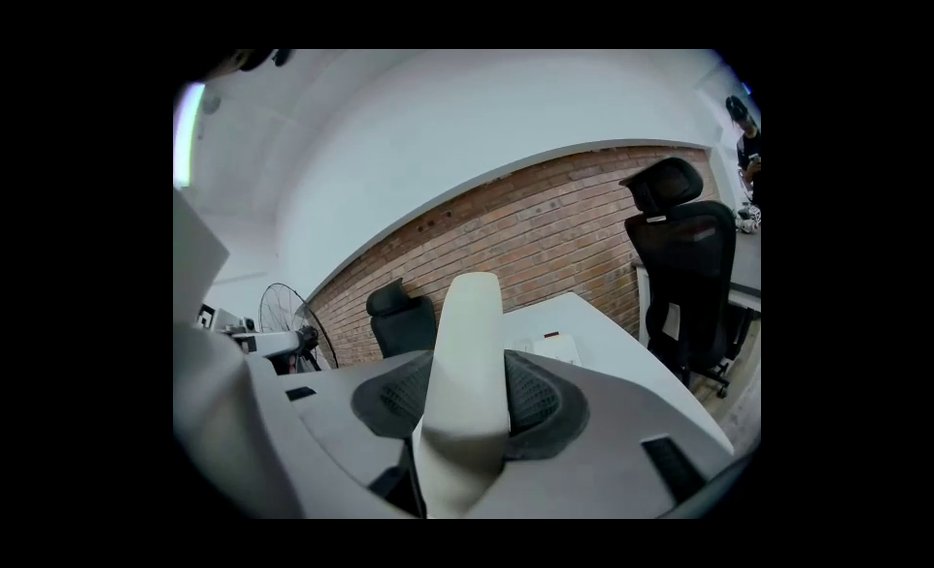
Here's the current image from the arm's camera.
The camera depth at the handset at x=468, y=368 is 4 inches.
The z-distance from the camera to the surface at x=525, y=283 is 30 inches.
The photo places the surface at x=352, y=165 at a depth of 28 inches.
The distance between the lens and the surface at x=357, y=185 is 29 inches.
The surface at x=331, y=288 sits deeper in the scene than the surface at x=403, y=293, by 16 inches.
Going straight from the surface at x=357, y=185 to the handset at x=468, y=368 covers 47 inches.
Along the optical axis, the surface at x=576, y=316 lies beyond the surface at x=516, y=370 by 15 inches.
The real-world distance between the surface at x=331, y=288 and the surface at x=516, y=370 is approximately 69 inches.
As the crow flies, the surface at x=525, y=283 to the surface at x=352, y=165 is 55 inches.
